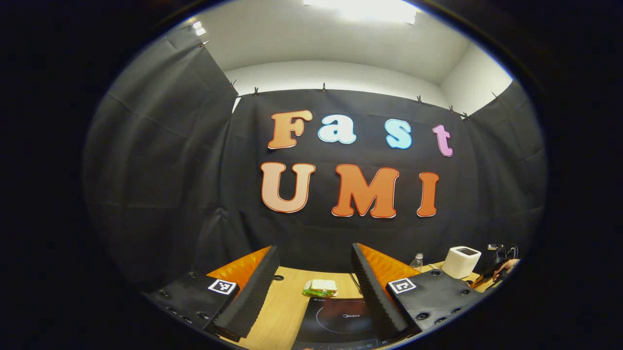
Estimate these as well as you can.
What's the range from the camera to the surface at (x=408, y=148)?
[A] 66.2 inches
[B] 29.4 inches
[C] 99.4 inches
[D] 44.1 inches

B

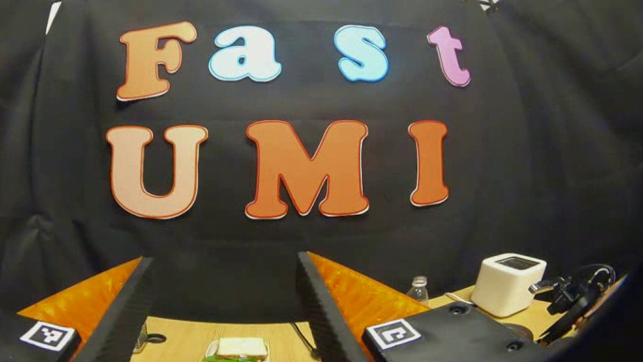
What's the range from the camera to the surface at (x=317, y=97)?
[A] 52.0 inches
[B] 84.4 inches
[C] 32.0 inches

C

